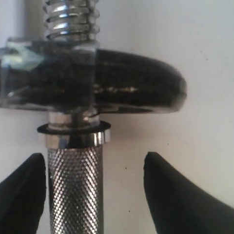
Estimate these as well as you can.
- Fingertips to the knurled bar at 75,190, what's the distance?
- Distance is 2.3 cm.
